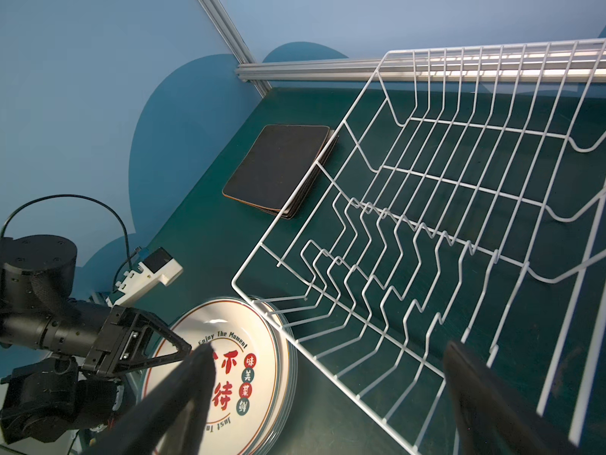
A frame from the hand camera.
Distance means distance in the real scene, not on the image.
- the spot at pixel (192, 178) distance from the spot at pixel (91, 101): 27.5 cm
- camera-to-spot at pixel (72, 126) distance: 58.5 cm
- the spot at pixel (219, 54) distance from the top round plate @ (261, 338): 73.7 cm
- depth at the top round plate @ (261, 338): 40.0 cm
- distance camera to the spot at pixel (192, 178): 79.3 cm
